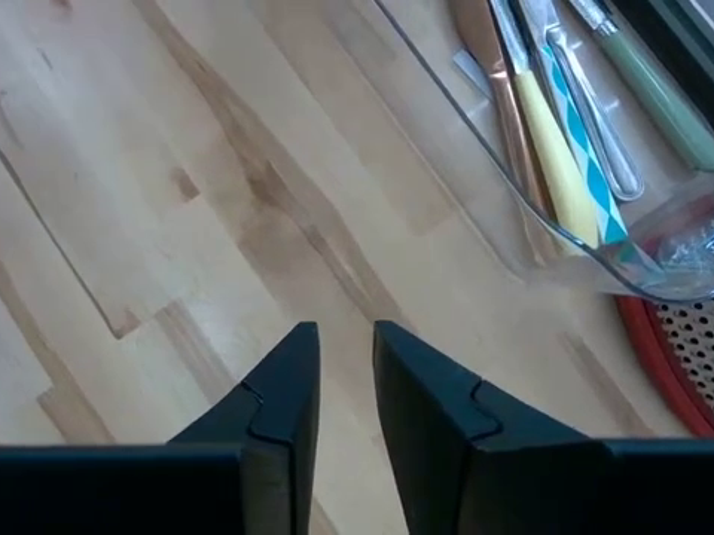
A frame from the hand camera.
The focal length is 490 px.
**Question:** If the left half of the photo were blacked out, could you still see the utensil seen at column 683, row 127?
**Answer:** yes

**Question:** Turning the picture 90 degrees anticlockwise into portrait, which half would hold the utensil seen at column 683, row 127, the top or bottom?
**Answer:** top

